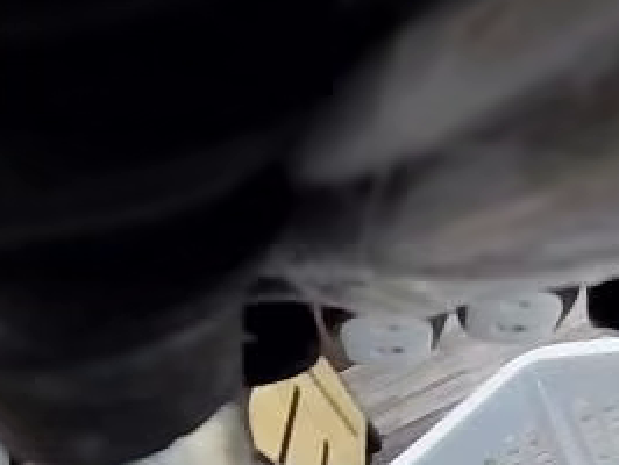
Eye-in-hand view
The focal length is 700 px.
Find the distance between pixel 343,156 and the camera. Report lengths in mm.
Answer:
66 millimetres
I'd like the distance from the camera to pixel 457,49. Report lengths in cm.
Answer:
5.8 centimetres
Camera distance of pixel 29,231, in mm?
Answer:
61 millimetres
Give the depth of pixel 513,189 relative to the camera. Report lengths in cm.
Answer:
6.3 centimetres
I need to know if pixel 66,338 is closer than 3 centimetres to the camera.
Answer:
nope
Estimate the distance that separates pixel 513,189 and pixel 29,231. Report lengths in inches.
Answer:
1.6 inches
